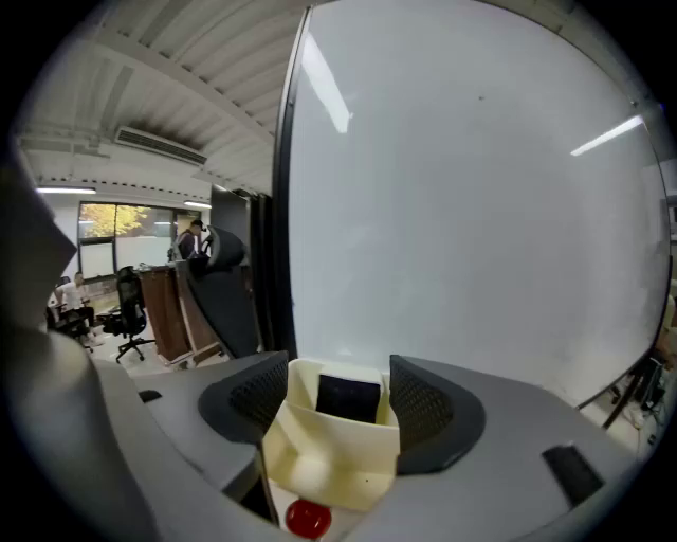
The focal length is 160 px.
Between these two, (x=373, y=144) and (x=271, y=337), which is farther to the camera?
(x=271, y=337)

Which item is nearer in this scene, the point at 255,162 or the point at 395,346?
the point at 395,346

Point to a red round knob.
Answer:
(307, 517)

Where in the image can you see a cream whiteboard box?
(332, 451)

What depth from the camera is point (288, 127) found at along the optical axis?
0.12 m

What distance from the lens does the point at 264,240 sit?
13.9 centimetres

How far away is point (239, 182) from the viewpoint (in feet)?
12.08

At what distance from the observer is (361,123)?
11.1cm

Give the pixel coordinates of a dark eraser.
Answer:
(348,398)

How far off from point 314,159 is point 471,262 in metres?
0.16

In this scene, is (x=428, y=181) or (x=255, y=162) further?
(x=255, y=162)

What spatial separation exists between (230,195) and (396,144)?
8.544 ft

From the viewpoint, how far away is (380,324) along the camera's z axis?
0.433 feet

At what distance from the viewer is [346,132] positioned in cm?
11.5

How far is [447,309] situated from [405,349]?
5.1cm

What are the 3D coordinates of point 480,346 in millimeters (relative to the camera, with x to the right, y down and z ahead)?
(133, 72, 112)

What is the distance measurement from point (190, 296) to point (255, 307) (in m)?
0.49

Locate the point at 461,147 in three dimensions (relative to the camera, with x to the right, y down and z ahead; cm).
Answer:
(10.2, -10.2, 9.4)

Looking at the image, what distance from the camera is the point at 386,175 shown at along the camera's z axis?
11.4cm

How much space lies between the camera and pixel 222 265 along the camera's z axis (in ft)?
2.05
